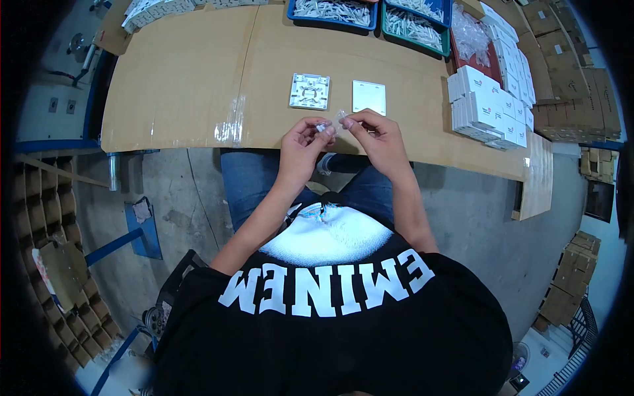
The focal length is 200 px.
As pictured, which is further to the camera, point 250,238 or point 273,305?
point 250,238

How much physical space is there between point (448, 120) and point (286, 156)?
1.595 feet

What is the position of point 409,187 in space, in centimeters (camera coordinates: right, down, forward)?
(14.6, -0.7, 31.9)

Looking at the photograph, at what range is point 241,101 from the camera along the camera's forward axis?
1.408 ft

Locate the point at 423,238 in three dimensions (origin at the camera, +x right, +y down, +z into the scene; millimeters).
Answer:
(195, 90, 347)

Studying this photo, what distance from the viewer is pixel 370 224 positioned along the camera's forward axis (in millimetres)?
358

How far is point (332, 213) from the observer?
363 millimetres

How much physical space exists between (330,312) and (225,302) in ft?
0.493

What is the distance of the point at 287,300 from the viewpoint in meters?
0.241

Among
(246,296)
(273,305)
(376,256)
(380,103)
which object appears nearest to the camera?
(273,305)

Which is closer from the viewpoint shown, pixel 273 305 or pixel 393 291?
pixel 273 305

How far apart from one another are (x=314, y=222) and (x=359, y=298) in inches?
6.10

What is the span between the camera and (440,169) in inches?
48.80

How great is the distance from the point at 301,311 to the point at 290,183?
0.665ft

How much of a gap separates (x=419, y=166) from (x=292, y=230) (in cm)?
112.3

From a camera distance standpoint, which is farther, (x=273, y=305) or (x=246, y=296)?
(x=246, y=296)

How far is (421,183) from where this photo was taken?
126.2 centimetres

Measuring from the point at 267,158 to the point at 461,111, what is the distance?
546 millimetres

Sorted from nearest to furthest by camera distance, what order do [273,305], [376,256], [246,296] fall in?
1. [273,305]
2. [246,296]
3. [376,256]

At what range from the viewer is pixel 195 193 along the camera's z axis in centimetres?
111.0

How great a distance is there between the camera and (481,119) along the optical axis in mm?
371

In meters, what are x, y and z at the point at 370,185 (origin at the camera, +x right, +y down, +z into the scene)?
(0.127, -0.017, 0.525)

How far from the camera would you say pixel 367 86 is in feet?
1.469
